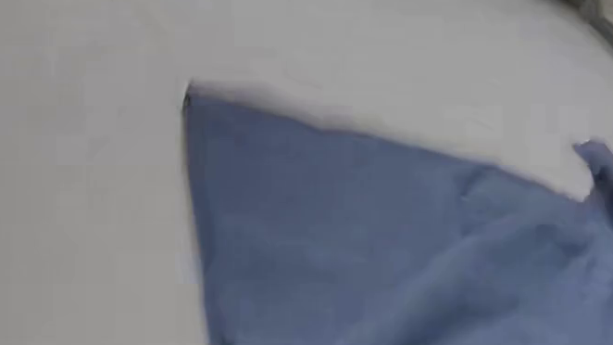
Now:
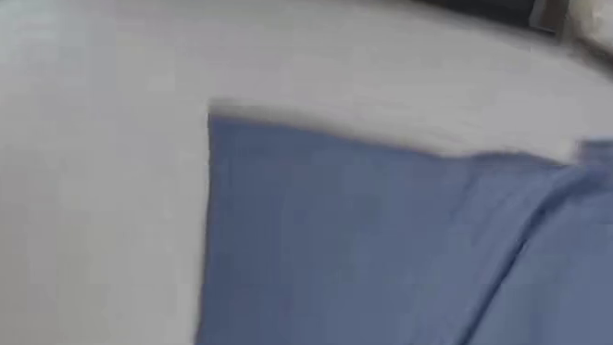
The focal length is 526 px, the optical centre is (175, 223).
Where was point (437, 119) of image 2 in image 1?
[425, 39]
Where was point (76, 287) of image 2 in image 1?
[39, 109]
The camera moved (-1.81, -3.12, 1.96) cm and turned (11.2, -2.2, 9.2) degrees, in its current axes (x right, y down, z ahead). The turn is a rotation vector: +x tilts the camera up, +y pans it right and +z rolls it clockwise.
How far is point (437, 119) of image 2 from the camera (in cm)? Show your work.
Match in image 1: (425, 39)
Lens distortion: too large to triangulate
Depth ≈ 55.7 cm
